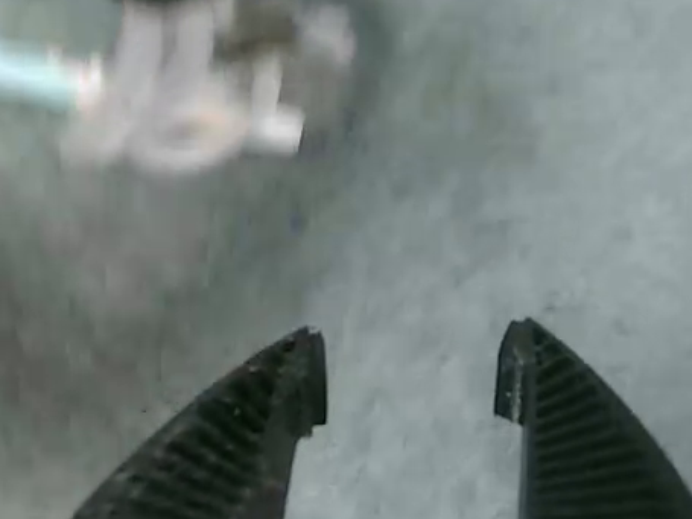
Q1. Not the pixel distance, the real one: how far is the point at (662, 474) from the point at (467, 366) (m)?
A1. Looks like 0.162 meters.

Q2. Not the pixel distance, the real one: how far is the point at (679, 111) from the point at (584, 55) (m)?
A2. Looks like 0.042 meters.

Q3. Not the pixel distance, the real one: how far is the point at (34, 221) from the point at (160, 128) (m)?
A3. Looks like 0.051 meters.

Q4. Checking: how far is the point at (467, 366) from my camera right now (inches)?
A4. 9.7 inches.

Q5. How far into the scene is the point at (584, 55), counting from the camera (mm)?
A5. Approximately 243 millimeters.

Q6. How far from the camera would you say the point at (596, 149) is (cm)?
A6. It's roughly 24.5 centimeters from the lens.

